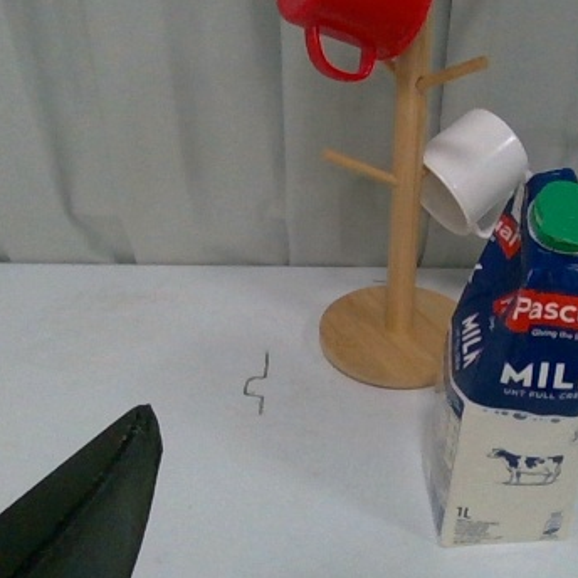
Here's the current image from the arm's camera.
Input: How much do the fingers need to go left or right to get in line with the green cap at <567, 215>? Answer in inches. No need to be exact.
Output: 3 in to the right.
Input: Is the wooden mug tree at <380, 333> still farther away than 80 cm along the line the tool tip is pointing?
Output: no
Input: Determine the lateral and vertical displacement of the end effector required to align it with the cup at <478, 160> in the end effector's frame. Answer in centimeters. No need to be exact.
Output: Go 7 cm to the right and 10 cm down.
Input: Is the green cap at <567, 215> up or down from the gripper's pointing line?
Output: It's down.
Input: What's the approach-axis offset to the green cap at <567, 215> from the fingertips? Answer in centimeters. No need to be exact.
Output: 18 cm or so.
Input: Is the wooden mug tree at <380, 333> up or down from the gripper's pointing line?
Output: It's down.
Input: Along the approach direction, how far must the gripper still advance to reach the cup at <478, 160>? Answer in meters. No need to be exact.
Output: Around 0.37 m to go.
